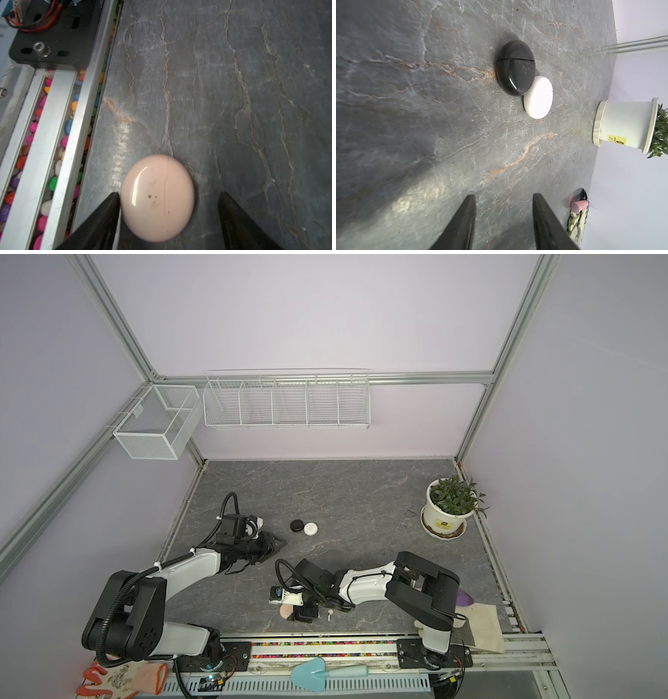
Give me the depth of the matte white round charging case at pixel (538,97). Round it. Use a full sentence. -> From the look of it, the matte white round charging case at pixel (538,97) is 17 centimetres from the camera.
From the camera's point of view, which is nearer: pixel (465,169) or pixel (563,162)? Use a full sentence. -> Between pixel (465,169) and pixel (563,162), the lens is nearest to pixel (465,169).
The glossy black round charging case at pixel (515,68) vs pixel (642,218): is the first one farther from the camera? Return a boolean. -> false
Checking: how far is pixel (550,156) from my camera right now? Round it. Tell me briefly. -> Pixel (550,156) lies at roughly 26 centimetres from the camera.
how about pixel (482,67), is it farther than 29 centimetres from the camera
Return a boolean. -> false
Along the viewing direction, how far away is pixel (639,79)? Round it. Tell me briefly. -> Pixel (639,79) sits 61 centimetres from the camera.
How far back from the lens is pixel (346,191)? Round it. Use a full sentence. -> From where the picture was taken, pixel (346,191) is about 8 centimetres away.
